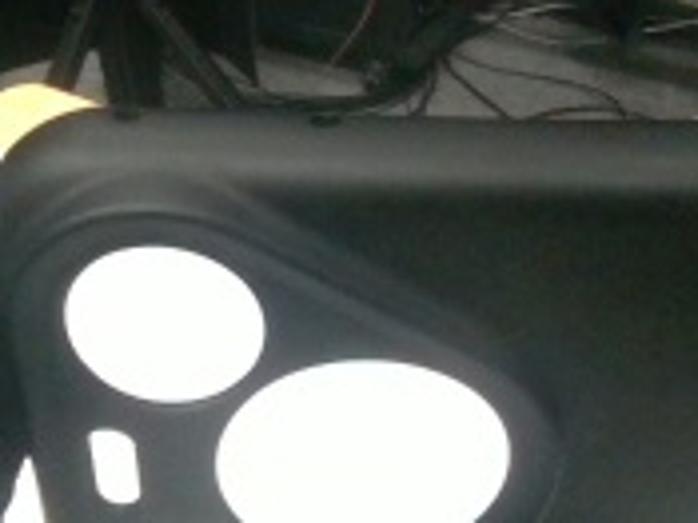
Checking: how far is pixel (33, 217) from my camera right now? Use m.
0.072
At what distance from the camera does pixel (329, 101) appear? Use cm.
170.8
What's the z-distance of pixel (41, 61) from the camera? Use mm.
1549
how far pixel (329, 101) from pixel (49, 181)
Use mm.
1665
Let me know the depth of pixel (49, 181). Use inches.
2.8
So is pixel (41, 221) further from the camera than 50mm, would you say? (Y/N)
Y
